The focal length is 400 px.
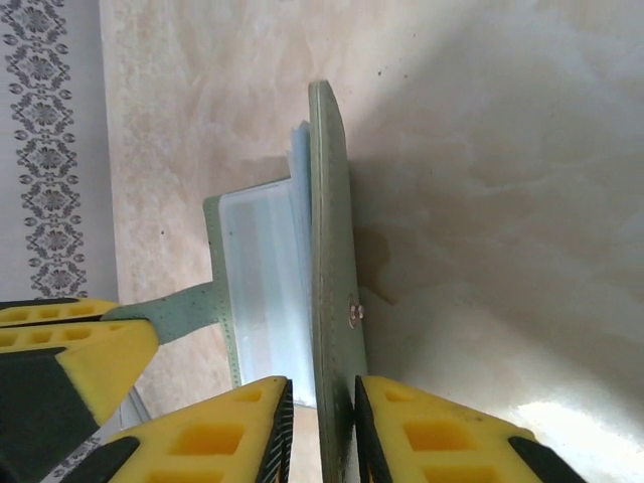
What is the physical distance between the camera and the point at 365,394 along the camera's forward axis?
0.257 feet

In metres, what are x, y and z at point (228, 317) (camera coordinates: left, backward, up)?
(0.045, -0.192, -0.035)

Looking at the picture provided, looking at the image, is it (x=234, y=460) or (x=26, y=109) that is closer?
(x=234, y=460)

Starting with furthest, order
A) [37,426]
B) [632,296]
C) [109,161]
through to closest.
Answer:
[109,161] → [37,426] → [632,296]

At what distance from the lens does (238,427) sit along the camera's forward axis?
69 millimetres

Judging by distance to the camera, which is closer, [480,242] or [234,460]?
[234,460]

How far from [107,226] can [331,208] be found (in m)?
0.615

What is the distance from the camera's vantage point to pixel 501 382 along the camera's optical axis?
112 millimetres

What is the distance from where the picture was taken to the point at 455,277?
0.398 feet

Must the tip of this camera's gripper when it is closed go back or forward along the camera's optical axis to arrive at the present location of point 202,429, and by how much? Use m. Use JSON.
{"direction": "back", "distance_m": 0.023}

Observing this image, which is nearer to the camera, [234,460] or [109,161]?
[234,460]

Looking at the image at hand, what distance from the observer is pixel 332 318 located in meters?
0.084

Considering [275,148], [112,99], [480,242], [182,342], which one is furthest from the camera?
[112,99]

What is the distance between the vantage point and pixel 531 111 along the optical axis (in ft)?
0.324

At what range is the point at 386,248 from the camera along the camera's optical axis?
0.143 meters

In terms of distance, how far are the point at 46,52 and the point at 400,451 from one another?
665 mm

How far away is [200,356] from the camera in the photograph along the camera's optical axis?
0.315 meters

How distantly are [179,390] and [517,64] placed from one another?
38.0 cm

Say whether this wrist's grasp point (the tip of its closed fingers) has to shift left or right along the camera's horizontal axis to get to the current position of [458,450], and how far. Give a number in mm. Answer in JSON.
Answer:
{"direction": "right", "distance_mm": 21}

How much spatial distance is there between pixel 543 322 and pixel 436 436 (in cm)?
4.9

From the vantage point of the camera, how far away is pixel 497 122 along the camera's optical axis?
0.106m

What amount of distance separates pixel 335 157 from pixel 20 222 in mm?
613

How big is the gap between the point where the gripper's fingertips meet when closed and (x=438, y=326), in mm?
52

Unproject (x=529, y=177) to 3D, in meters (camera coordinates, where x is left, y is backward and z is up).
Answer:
(-0.053, -0.101, 0.017)

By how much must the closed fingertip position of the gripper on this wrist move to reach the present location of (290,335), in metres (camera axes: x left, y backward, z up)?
(0.014, -0.074, -0.003)

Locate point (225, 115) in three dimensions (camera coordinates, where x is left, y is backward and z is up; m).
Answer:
(0.058, -0.240, 0.079)
